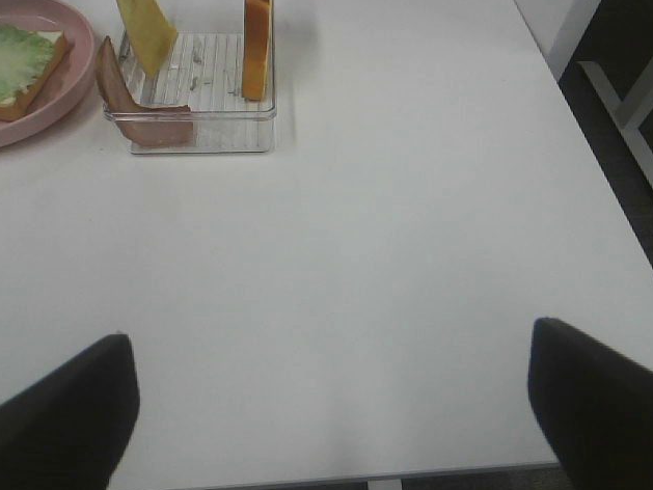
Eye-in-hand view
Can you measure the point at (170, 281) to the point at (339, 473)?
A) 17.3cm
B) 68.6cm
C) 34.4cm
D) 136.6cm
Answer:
A)
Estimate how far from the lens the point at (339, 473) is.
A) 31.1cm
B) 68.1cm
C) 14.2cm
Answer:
A)
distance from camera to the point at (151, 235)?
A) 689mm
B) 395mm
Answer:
B)
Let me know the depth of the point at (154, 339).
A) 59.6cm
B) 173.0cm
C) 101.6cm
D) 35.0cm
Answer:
D)
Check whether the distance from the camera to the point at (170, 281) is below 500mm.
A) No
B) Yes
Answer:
B)
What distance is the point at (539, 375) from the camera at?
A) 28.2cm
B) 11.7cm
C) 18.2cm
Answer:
B)
